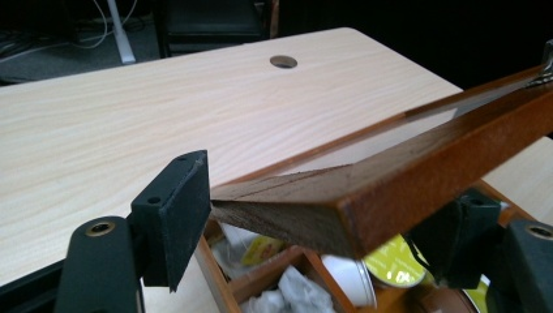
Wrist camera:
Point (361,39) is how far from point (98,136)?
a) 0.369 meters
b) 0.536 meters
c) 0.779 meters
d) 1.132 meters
b
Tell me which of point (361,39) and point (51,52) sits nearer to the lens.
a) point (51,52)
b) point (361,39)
b
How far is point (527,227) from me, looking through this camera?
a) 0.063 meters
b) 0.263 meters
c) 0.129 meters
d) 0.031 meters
a
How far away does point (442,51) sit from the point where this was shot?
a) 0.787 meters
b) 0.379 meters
a
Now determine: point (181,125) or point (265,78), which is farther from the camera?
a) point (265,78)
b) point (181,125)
a
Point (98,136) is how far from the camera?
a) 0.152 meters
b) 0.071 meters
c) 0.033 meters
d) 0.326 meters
d
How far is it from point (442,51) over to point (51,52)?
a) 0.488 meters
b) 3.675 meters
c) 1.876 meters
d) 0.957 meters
c
